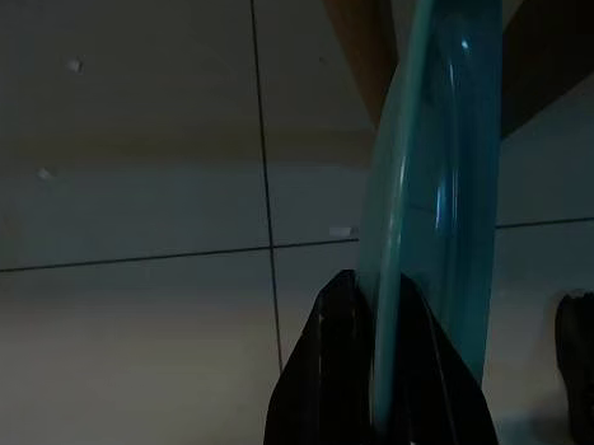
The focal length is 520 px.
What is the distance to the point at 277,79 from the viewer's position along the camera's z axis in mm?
689

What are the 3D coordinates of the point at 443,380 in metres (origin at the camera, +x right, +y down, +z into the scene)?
(0.021, 0.023, 0.072)

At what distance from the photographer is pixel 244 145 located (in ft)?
2.262

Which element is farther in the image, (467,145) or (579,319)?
(579,319)

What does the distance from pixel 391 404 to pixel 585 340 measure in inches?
24.99

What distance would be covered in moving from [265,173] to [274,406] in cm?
61.7

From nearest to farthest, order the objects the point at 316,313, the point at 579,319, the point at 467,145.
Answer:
the point at 316,313
the point at 467,145
the point at 579,319

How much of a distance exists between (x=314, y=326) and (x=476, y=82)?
13.3 centimetres

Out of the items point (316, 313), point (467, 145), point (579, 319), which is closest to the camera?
point (316, 313)

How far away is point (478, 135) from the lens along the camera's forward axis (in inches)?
7.37

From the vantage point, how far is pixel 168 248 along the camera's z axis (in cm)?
70.0

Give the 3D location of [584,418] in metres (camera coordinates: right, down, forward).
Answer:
(0.343, 0.234, 0.588)

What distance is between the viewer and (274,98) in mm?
688

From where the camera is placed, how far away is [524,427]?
0.628 metres

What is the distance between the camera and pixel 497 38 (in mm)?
176

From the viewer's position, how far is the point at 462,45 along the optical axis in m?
0.171

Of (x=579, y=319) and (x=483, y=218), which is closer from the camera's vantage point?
(x=483, y=218)

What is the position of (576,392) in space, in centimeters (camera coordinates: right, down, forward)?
(33.7, 20.5, 59.6)

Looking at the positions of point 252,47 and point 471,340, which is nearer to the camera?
point 471,340

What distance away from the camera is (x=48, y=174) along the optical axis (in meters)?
0.769

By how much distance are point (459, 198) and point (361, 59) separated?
0.220 metres

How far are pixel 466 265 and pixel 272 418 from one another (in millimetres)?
145

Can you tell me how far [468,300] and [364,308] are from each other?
0.128 metres
